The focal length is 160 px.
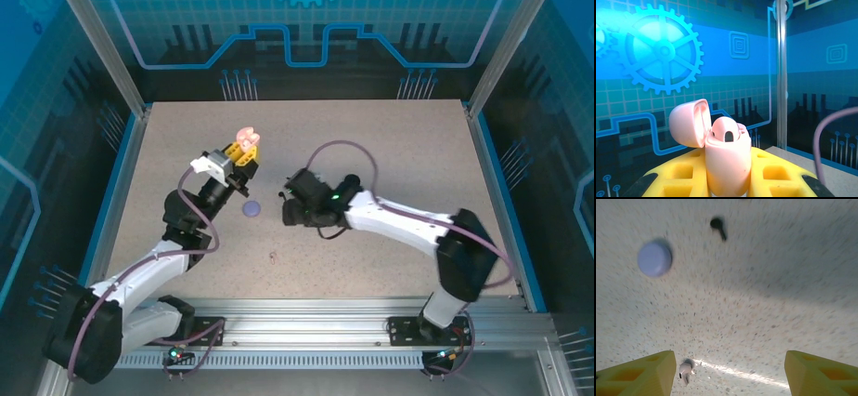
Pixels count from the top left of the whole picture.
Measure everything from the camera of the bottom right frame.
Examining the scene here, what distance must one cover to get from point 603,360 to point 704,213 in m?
0.28

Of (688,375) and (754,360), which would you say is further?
(688,375)

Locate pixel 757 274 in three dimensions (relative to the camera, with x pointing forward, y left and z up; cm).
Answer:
(19.6, -3.6, 3.0)

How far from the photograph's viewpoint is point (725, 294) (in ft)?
0.68

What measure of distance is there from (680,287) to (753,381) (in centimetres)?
15.6

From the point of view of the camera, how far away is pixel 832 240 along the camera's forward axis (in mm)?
174

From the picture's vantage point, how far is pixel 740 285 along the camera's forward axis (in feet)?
0.66

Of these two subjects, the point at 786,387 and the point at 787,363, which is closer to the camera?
the point at 787,363

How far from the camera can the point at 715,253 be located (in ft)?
0.69

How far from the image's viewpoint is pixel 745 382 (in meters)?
0.20

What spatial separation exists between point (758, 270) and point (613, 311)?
238 millimetres

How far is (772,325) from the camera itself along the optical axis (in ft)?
0.63

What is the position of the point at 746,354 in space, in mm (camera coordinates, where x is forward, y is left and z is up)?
(199, -24, -69)

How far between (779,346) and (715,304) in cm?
9.4

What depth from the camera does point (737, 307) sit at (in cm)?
20.3

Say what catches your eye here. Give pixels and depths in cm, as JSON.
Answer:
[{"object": "pale earbud", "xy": [685, 370], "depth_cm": 21.2}, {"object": "black earbud", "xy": [719, 227], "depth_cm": 20.2}]

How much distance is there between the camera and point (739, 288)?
20.2 centimetres

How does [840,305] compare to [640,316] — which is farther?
[640,316]
